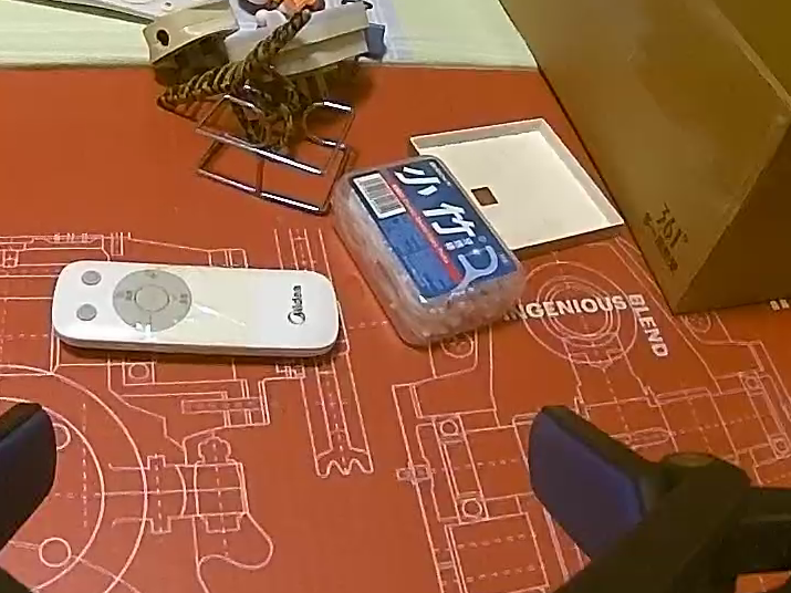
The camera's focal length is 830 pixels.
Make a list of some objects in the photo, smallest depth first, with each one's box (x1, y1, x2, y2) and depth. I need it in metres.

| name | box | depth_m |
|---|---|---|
| white remote control | [51, 261, 340, 357] | 0.330 |
| clear plastic box | [334, 157, 525, 345] | 0.344 |
| white square tray | [410, 118, 623, 252] | 0.428 |

